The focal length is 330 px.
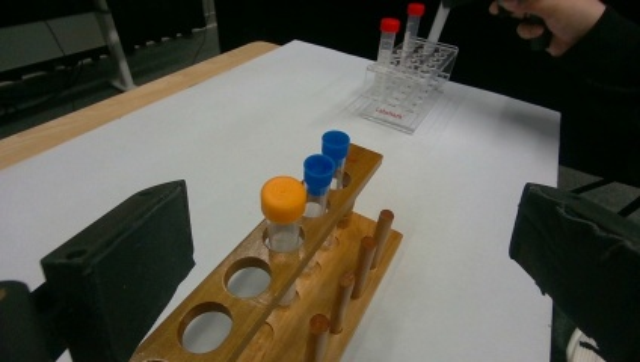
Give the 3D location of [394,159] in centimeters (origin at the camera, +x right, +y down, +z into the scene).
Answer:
(8.8, -2.7, 38.8)

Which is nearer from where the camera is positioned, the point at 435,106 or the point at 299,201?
the point at 299,201

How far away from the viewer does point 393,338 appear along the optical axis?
0.227 metres

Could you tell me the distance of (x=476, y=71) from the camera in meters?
0.948

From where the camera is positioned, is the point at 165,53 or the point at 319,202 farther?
the point at 165,53

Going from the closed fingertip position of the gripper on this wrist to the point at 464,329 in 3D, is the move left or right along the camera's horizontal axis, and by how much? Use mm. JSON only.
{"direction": "right", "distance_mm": 94}

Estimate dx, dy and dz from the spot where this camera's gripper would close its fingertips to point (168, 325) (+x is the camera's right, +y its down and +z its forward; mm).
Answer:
(-75, 54, 26)

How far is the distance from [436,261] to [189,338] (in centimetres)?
20.1

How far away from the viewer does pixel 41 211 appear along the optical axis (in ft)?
0.960

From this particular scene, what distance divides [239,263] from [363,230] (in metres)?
0.139

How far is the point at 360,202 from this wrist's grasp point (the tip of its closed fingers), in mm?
217

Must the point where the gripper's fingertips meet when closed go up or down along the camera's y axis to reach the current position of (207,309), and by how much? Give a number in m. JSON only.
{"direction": "down", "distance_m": 0.052}

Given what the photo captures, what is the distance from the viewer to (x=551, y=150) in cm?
42.5

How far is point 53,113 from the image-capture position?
4.984 ft

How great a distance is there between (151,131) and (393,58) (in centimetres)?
33.0

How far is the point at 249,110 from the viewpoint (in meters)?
0.452

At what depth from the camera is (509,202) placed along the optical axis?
34.2 centimetres

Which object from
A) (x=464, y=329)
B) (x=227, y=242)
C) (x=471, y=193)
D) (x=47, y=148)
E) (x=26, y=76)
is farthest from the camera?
(x=26, y=76)

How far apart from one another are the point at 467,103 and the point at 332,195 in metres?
0.397

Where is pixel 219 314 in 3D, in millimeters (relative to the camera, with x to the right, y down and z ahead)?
(-72, 95, 234)

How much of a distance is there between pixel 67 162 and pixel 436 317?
39.1 centimetres

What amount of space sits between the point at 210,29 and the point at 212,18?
0.375ft

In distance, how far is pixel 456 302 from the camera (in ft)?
0.825

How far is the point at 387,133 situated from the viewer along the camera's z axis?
42.9 cm

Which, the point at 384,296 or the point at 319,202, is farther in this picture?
the point at 384,296

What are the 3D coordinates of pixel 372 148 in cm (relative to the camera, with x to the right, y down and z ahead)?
(6.3, -4.1, 40.1)

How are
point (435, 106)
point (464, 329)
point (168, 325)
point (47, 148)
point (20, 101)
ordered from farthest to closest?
point (20, 101), point (435, 106), point (47, 148), point (464, 329), point (168, 325)
